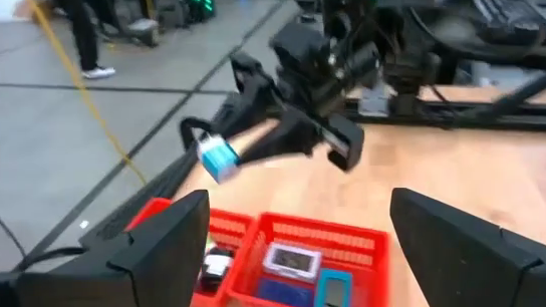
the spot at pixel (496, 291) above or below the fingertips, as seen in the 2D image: below
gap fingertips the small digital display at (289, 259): 12.0 inches
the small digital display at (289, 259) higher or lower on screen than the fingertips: lower
